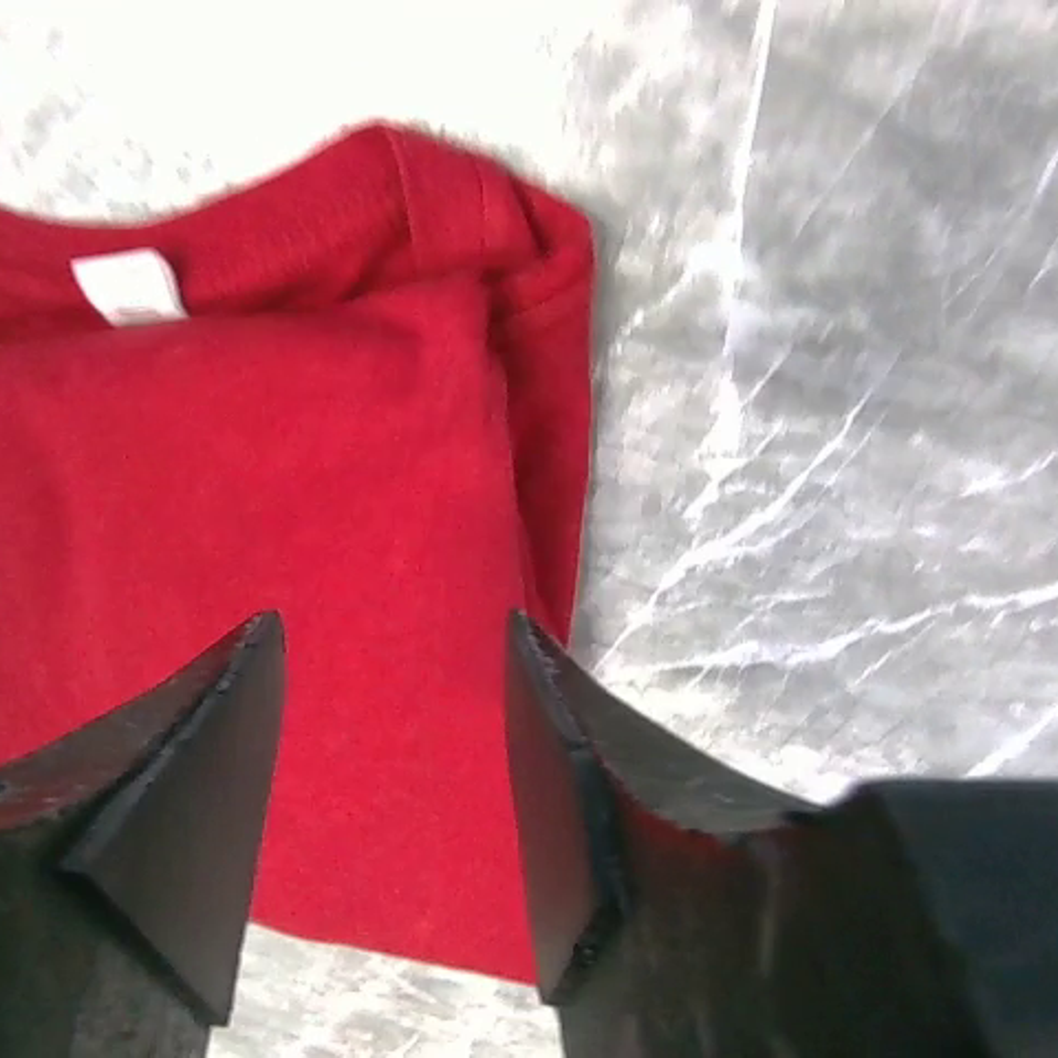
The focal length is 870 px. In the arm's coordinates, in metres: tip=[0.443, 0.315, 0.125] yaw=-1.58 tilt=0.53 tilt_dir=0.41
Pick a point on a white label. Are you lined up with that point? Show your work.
White label: at (131, 287)
Going straight down, the gripper lands at: (470, 489)
Error right in the image ≈ -0.098 m
Error up in the image ≈ 0.043 m
Image right, in the arm's axes = (cos(yaw), sin(yaw)) = (cos(-1.58), sin(-1.58)) = (-0.009, -1.000)
Image up, in the arm's axes = (-sin(yaw), cos(yaw)) = (1.000, -0.009)
Move = error right × image right + error up × image up = -0.098 × (-0.009, -1.000) + 0.043 × (1.000, -0.009) = (0.044, 0.098) m
New position = tip + move = (0.443, 0.315) + (0.044, 0.098) = (0.487, 0.413) m
Length of the move = √(0.044² + 0.098²) = 0.107 m
Lined up (within 0.02 m)? 0.107 ≥ 0.02, so no
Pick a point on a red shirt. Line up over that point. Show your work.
Red shirt: at (23, 501)
Going straight down, the gripper lands at: (470, 489)
Error right in the image ≈ -0.134 m
Error up in the image ≈ -0.016 m
Image right, in the arm's axes = (cos(yaw), sin(yaw)) = (cos(-1.58), sin(-1.58)) = (-0.009, -1.000)
Image up, in the arm's axes = (-sin(yaw), cos(yaw)) = (1.000, -0.009)
Move = error right × image right + error up × image up = -0.134 × (-0.009, -1.000) + (-0.016) × (1.000, -0.009) = (-0.015, 0.134) m
New position = tip + move = (0.443, 0.315) + (-0.015, 0.134) = (0.428, 0.449) m
Length of the move = √((-0.015)² + 0.134²) = 0.135 m
Lined up to begin with (within 0.02 m)? 0.135 ≥ 0.02, so no
